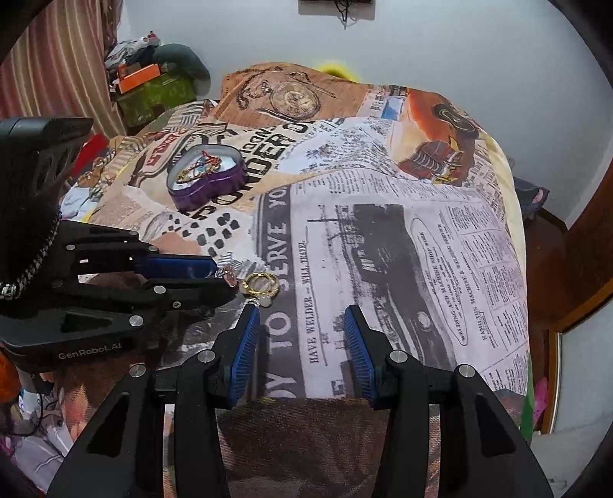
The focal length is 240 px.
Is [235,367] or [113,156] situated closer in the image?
[235,367]

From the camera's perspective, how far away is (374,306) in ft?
0.51

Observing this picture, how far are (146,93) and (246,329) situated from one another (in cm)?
165.5

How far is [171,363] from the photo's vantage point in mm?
110

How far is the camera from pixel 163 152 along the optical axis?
318 mm

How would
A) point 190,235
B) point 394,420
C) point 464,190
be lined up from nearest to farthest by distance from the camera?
point 394,420, point 190,235, point 464,190

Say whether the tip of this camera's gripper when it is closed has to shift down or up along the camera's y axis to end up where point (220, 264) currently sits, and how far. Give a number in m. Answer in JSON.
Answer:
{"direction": "up", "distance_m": 0.028}

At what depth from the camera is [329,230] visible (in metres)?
0.20

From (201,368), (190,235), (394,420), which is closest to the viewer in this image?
(394,420)

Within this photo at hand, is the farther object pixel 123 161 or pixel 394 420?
pixel 123 161

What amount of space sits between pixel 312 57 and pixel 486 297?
4.760ft

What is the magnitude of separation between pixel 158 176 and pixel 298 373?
13.22 inches

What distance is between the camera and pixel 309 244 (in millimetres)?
186

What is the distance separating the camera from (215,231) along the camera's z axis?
0.624 ft

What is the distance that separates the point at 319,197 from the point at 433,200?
0.14 metres

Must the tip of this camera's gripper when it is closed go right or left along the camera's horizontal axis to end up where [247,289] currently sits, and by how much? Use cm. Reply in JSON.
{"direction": "left", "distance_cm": 3.6}

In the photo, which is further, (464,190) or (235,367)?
(464,190)

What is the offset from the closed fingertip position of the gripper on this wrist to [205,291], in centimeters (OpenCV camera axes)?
(-5.8, -1.3, 0.8)

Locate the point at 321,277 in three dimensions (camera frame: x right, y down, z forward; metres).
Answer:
(0.016, 0.017, 0.164)

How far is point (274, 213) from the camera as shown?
19.9 cm

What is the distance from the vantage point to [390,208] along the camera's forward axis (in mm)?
217

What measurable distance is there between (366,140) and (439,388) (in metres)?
0.34

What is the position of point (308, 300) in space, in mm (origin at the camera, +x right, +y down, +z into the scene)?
(7, 30, 152)

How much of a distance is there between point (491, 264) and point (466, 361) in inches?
4.84

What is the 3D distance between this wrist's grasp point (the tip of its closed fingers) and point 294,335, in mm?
14

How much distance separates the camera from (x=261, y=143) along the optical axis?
0.32 metres

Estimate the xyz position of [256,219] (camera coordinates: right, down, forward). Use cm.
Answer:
(-3.5, -2.8, 19.5)
